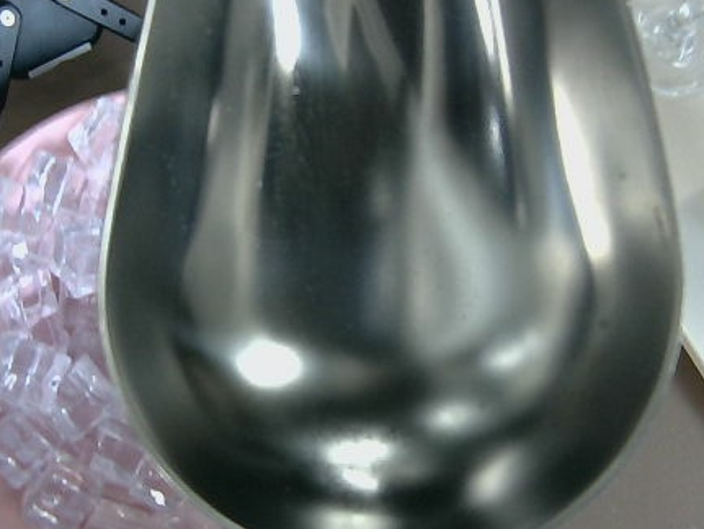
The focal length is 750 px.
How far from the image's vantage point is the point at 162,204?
5.63 inches

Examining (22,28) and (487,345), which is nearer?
(487,345)

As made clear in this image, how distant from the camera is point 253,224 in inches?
5.99

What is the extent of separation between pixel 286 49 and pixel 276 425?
0.07 m

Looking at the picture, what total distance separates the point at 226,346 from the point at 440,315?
0.04 m

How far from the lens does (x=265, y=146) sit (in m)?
0.15

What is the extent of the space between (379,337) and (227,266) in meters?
0.03

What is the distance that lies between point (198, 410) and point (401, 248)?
0.172 ft

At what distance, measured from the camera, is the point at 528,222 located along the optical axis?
15.7cm

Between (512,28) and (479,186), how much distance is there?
32 mm

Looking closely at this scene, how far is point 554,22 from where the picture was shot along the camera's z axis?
0.15 meters

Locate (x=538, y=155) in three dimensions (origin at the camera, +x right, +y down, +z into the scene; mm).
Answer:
(38, -22, 157)

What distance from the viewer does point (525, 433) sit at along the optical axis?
0.15 m

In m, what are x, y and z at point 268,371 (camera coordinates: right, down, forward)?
(-0.016, 0.021, 0.147)

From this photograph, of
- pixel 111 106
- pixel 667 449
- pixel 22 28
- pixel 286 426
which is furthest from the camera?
pixel 667 449

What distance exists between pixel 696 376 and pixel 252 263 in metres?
0.32

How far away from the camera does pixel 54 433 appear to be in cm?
28.4

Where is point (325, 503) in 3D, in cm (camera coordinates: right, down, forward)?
(-0.5, 4.3, 13.4)

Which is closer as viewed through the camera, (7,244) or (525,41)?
(525,41)

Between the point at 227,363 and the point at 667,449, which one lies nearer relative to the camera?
the point at 227,363

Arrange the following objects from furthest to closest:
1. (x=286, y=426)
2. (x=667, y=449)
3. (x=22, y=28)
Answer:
(x=667, y=449), (x=22, y=28), (x=286, y=426)

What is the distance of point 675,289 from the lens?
0.492 ft

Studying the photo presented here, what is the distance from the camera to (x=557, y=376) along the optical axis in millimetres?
152
